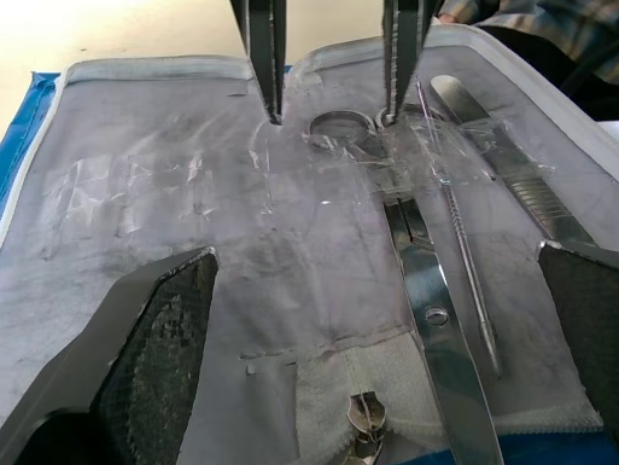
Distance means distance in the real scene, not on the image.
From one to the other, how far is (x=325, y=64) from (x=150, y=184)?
0.289 feet

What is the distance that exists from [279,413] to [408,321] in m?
0.03

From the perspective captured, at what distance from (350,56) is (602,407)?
15.4 centimetres

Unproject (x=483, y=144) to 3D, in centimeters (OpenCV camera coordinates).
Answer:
(5.2, -2.6, 13.9)

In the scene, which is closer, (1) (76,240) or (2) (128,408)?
(2) (128,408)

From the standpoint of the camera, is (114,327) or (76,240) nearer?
(114,327)

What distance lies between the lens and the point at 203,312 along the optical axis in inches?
3.82

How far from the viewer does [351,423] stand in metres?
0.09

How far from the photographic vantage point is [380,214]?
0.399 feet

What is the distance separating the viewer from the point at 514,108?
0.500 feet

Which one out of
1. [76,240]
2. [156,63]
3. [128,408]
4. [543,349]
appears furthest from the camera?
[156,63]

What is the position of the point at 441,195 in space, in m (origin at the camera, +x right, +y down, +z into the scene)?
(0.035, -0.010, 0.126)

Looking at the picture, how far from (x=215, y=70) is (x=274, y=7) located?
0.207 ft

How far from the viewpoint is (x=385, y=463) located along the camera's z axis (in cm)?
8.2

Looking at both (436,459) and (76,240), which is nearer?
(436,459)

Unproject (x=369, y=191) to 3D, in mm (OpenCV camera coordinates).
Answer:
(17, -11, 129)

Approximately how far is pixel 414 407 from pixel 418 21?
103 mm

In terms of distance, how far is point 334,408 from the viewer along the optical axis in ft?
0.29

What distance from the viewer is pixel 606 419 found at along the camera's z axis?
2.93 inches

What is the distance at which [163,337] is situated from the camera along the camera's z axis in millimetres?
76

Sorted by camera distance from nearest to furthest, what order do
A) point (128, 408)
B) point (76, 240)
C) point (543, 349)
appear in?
point (128, 408) < point (543, 349) < point (76, 240)

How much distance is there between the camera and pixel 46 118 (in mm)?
170

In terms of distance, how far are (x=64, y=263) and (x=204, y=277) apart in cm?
4.2
